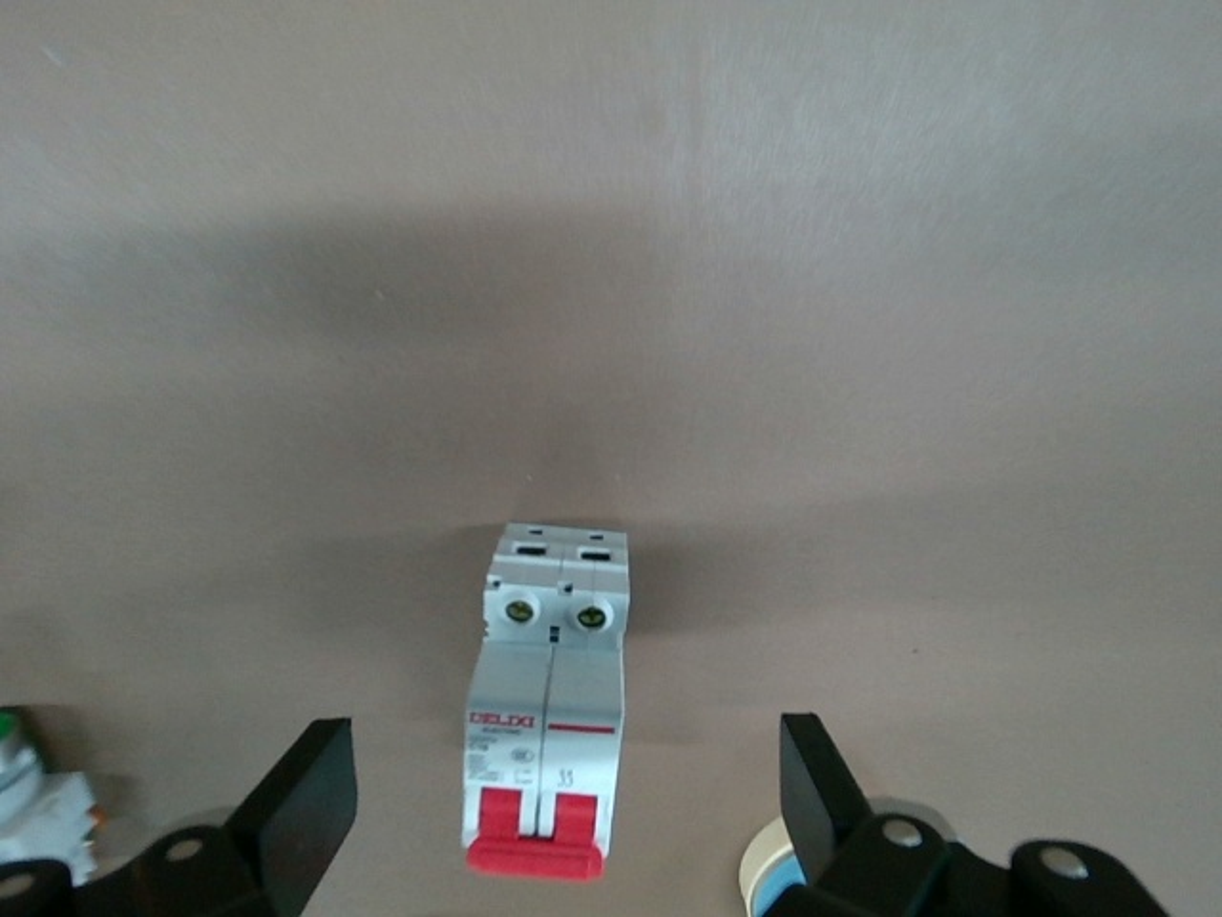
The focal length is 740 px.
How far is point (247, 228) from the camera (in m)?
0.198
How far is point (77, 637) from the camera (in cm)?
24.1
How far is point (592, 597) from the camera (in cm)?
19.5
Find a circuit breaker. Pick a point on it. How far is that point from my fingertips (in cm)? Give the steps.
Where the fingertips would meet: pixel (567, 730), depth ≈ 16.4 cm
Circuit breaker: pixel (548, 738), depth ≈ 17.4 cm
Ahead = object depth − fingertip depth = 17.4 − 16.4 = 1.0 cm
Right of the fingertips ≈ -0.5 cm
Down from the fingertips ≈ 0.6 cm
Total distance = √(ahead² + right² + down²) = √(1.0² + (-0.5)² + 0.6²) = 1.3 cm
